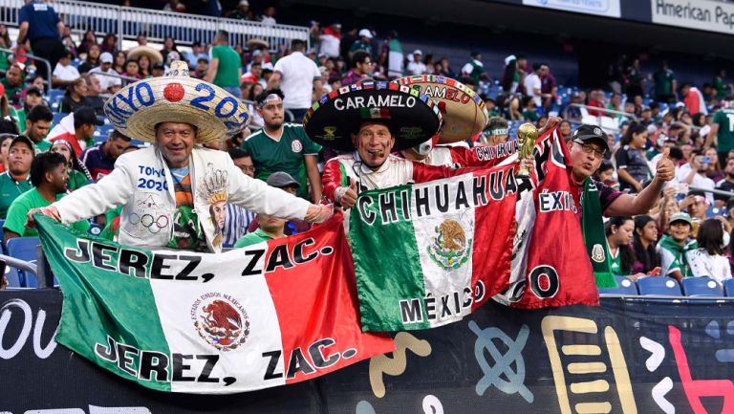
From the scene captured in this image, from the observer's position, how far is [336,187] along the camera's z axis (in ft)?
39.0

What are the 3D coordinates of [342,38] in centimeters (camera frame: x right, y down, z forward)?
(-54, -375, 4637)

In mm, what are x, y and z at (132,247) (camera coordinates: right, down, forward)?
(-1218, 208, 10789)

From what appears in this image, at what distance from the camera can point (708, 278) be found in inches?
698

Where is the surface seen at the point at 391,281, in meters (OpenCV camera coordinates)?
(0.14, 0.42, 11.69)

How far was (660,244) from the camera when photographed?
20891mm

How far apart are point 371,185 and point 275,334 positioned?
6.07 ft

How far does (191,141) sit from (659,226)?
1054 cm

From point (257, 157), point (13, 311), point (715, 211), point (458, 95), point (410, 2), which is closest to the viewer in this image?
point (13, 311)

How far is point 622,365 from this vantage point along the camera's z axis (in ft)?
41.8

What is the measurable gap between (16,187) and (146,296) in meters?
6.93

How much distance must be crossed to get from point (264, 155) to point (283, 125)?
0.56 meters

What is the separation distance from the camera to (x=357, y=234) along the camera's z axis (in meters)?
11.8

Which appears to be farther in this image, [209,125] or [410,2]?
[410,2]

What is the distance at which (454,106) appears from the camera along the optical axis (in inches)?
575

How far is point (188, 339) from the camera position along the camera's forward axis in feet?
34.6

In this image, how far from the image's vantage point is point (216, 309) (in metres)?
10.8

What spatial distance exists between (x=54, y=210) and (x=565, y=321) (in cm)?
367

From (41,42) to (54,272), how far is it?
2086 centimetres

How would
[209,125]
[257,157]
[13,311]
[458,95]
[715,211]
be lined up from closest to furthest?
[13,311], [209,125], [458,95], [257,157], [715,211]

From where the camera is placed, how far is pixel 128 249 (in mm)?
10641

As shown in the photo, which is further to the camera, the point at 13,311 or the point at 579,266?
the point at 579,266
